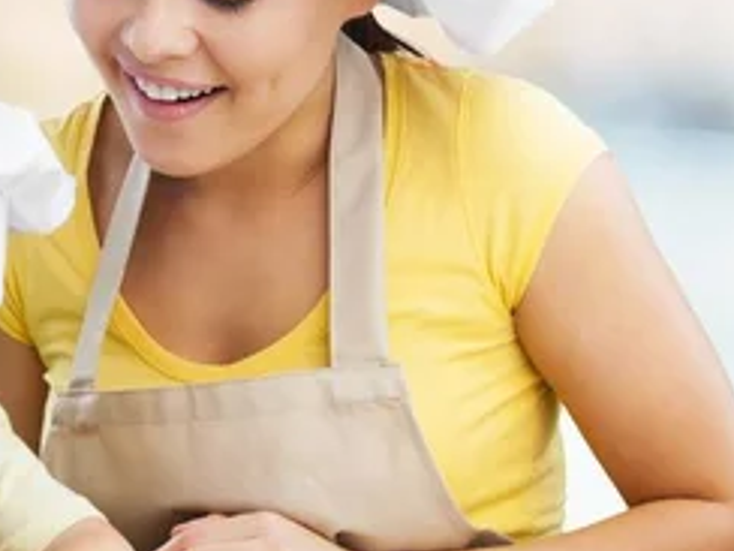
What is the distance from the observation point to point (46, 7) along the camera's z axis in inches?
171

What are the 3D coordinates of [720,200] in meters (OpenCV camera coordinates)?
(0.71, -0.15, 4.93)

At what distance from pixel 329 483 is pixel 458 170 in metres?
0.29

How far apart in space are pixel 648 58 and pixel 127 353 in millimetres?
2888

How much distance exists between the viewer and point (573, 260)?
196 centimetres

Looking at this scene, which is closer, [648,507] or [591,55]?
[648,507]

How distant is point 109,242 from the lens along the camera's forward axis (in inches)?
79.1

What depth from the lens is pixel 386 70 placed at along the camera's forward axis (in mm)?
2095

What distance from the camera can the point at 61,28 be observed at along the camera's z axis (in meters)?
4.38

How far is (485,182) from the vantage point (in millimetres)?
1987

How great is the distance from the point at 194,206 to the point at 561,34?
2.64 m

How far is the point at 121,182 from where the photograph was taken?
207cm

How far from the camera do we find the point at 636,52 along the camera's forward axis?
472 centimetres

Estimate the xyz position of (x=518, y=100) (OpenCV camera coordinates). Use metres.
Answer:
(0.13, -0.15, 2.04)

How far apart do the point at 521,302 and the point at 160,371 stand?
30 cm

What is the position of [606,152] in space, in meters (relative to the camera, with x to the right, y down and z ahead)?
(0.20, -0.10, 2.01)

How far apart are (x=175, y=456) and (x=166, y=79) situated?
31 cm

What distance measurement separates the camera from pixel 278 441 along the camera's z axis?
1.89m

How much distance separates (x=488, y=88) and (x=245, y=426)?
0.37 m

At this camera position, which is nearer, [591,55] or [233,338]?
[233,338]

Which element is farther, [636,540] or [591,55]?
[591,55]
